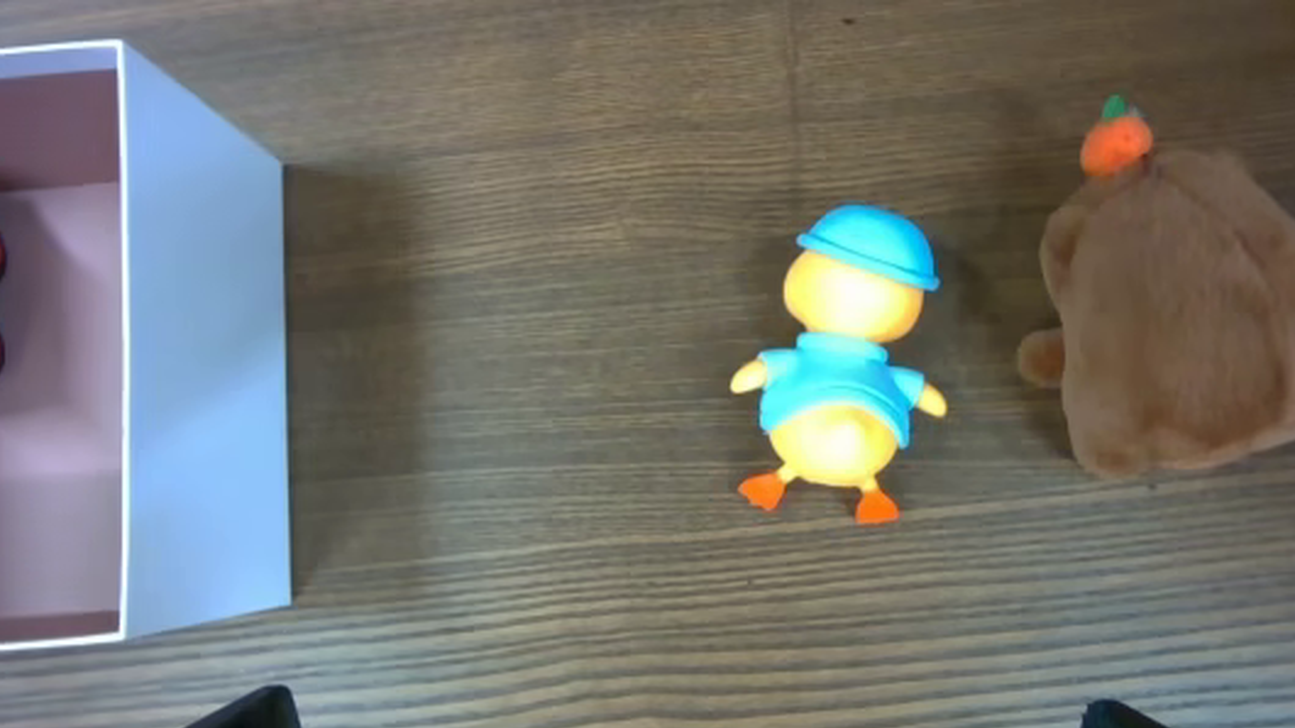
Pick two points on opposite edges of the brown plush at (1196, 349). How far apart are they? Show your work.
Actual span ≈ 11.1 cm
Endpoints: (1085, 181), (1263, 450)
Span in the image = √((1263 - 1085)² + (450 - 181)²) = 323 px
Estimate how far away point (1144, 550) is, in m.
0.312
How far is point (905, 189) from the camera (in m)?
0.329
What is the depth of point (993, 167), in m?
0.329
